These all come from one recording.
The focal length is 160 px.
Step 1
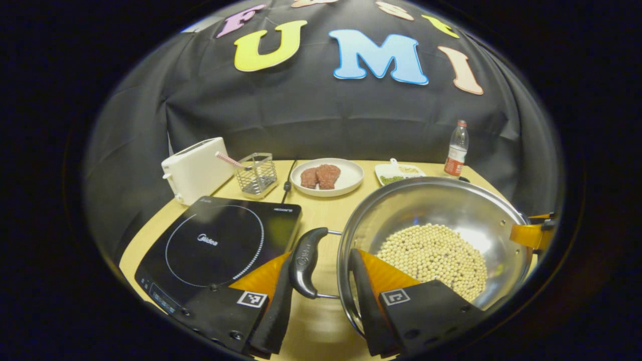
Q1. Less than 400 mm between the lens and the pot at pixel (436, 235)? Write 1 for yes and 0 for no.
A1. 1

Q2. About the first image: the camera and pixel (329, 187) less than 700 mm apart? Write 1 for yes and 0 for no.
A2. 1

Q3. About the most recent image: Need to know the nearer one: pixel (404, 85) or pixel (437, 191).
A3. That would be pixel (437, 191).

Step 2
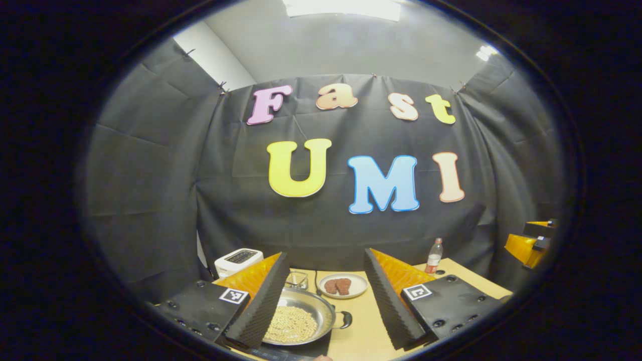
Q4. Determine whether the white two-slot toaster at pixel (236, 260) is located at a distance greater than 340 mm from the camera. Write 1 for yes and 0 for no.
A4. 1

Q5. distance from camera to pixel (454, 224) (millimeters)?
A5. 638 mm, roughly.

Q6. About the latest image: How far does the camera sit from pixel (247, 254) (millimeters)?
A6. It's roughly 581 mm from the lens.

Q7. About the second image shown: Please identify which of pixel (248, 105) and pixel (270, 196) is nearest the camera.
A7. Pixel (270, 196).

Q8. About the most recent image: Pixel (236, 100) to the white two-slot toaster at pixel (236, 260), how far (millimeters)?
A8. Straight line: 1265 mm.

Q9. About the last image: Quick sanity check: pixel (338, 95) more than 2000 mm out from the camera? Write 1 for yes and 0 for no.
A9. 0

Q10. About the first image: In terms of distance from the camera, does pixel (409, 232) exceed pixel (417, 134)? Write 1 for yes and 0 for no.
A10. 0

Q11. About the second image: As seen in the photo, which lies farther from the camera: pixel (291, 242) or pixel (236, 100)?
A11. Pixel (236, 100) sits farther back.

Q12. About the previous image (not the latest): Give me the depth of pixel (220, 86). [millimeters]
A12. That's 481 mm.

